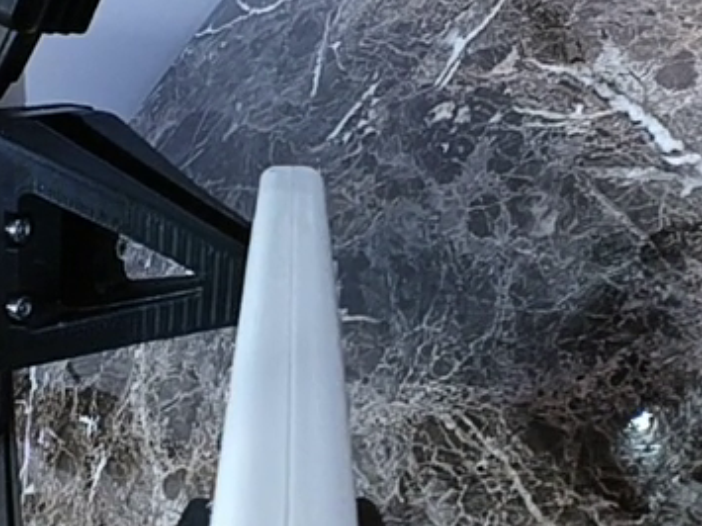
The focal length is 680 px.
From the camera's point of view, which is nearer: point (x=303, y=48) or point (x=463, y=135)?
point (x=463, y=135)
As seen in the photo, which lies farther from the camera: point (x=693, y=305) or point (x=426, y=453)?
point (x=426, y=453)
depth of point (x=64, y=153) relative to point (x=285, y=420), how much more
Give it in centimetres.
7.0
